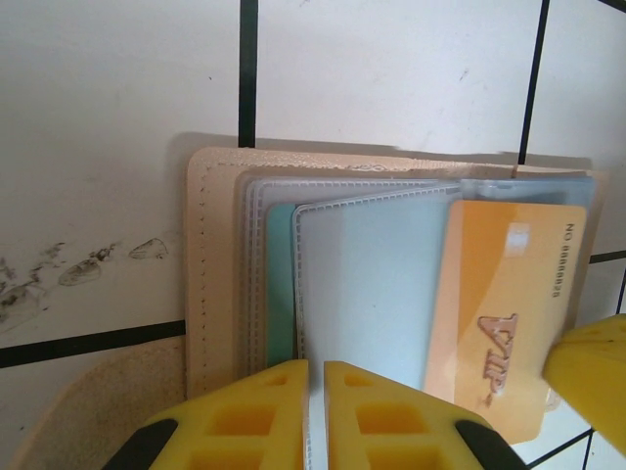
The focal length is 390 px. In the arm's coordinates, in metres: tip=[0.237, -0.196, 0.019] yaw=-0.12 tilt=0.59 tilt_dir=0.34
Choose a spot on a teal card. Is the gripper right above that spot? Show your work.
Teal card: pixel (280, 294)
Where the gripper would land: (296, 359)
Offset right in the image ≈ -0.008 m
Offset up in the image ≈ 0.022 m
Image right, in the arm's axes = (cos(yaw), sin(yaw)) = (cos(-0.12), sin(-0.12)) = (0.993, -0.120)
Image up, in the arm's axes = (-sin(yaw), cos(yaw)) = (0.120, 0.993)
Move = offset right × image right + offset up × image up = -0.008 × (0.993, -0.120) + 0.022 × (0.120, 0.993) = (-0.005, 0.023) m
New position = tip + move = (0.237, -0.196) + (-0.005, 0.023) = (0.232, -0.173) m
Length of the move = √((-0.005)² + 0.023²) = 0.024 m
Lined up (within 0.02 m)? 0.024 ≥ 0.02, so no
